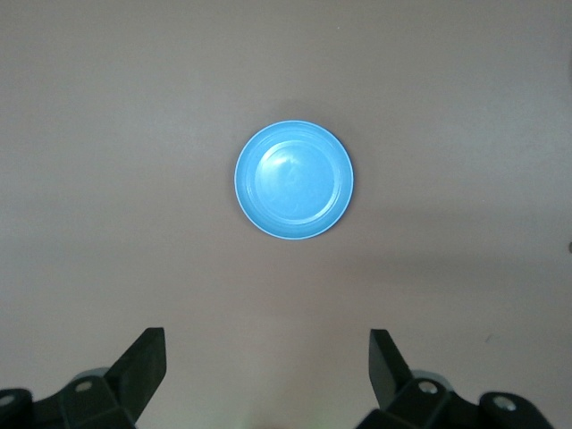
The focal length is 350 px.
<question>What's the distance to point [261, 239] from the camera position? Answer in metres. Leave out the unit.</question>
<answer>0.624</answer>
<question>What's the distance between point [470, 340] and point [261, 239]? Answer in metres. Leave out the unit.</question>
<answer>0.422</answer>
<question>Give the depth of point [470, 340] relative to the camera. Answer in metres. Leave out the unit.</question>
<answer>0.624</answer>
<question>Let me know the depth of point [326, 129]. Answer in metres. Leave out the unit.</question>
<answer>0.588</answer>
<question>Estimate the distance between the camera and point [94, 91]. Answer in metres. Leave out the unit.</question>
<answer>0.605</answer>
<question>Depth of point [40, 269] from the viewer? Answer in metres. Leave out the unit.</question>
<answer>0.664</answer>
<question>Give me the range from the camera to point [411, 83]. Answer in metres. Leave out the unit.</question>
<answer>0.566</answer>
<question>Report the depth value at point [234, 117]. Answer in metres. Leave out the unit.</question>
<answer>0.595</answer>
